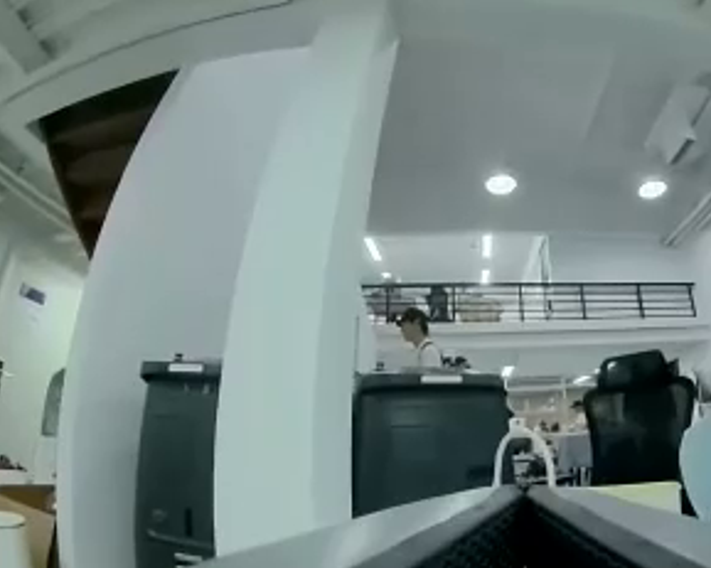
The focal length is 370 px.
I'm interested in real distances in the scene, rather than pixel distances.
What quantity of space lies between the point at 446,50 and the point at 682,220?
191.34 inches

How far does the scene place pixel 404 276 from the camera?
21.809 feet

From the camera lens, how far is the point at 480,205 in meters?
6.02

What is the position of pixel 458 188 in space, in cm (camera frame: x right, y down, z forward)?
(158.8, -159.0, 587.0)

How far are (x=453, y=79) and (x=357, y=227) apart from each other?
4332 millimetres

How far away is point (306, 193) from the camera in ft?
3.00

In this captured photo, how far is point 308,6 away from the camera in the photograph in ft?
4.58

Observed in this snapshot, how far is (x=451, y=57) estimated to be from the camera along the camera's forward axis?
4177 millimetres

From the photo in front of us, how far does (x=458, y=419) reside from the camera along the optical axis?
3.616 ft

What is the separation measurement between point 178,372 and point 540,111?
4.99m

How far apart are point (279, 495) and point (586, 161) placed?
18.848 ft

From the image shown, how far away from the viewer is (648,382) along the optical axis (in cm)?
118.2

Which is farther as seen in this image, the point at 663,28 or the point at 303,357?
the point at 663,28

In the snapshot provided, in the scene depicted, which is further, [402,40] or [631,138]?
[631,138]

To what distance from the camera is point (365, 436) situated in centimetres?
112.7

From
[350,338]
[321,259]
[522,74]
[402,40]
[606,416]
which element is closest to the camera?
[321,259]

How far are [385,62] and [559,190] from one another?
5106 mm

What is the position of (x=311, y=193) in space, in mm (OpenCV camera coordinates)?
(-107, -209, 909)

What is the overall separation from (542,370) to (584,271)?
187.1 centimetres

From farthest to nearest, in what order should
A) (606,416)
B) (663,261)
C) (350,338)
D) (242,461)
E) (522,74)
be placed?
(663,261)
(522,74)
(606,416)
(350,338)
(242,461)

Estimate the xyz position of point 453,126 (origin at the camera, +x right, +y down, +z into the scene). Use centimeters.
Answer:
(124.6, -224.8, 499.2)

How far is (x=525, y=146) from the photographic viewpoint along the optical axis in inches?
191.29
